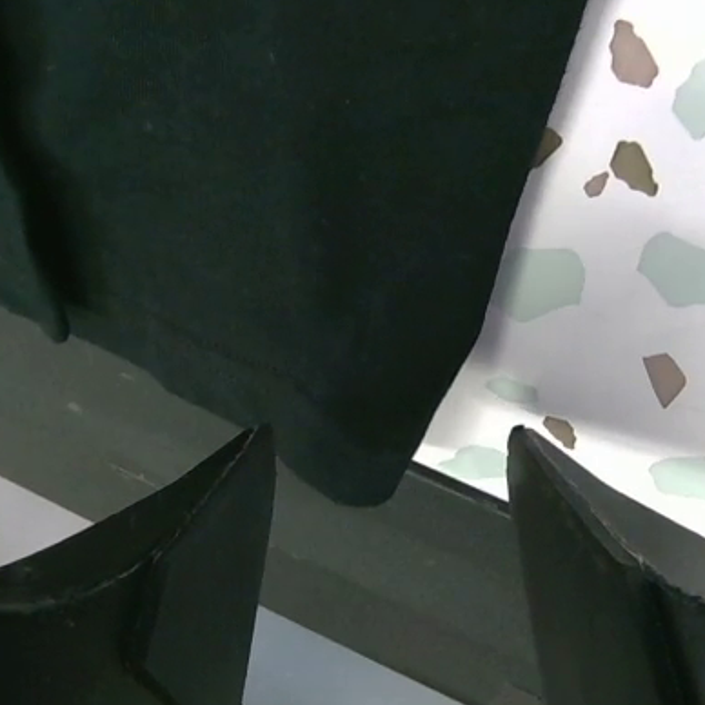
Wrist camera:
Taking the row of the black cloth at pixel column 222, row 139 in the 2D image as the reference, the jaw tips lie below it.
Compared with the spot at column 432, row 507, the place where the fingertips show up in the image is higher.
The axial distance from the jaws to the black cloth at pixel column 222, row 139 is 36 mm.
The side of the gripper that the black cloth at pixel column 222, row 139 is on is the left.
